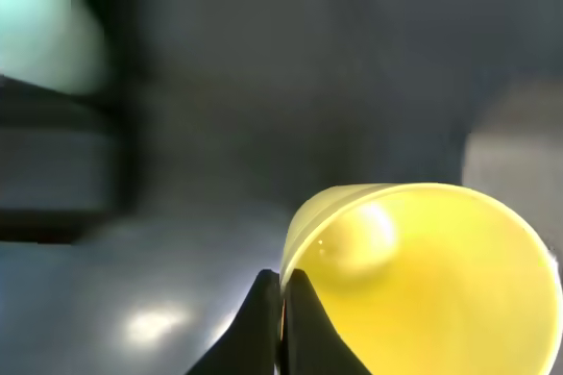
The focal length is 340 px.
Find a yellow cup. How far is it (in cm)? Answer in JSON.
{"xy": [427, 264], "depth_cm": 13.1}
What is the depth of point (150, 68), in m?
0.26
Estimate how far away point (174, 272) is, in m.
0.25
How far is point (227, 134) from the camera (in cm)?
26.1
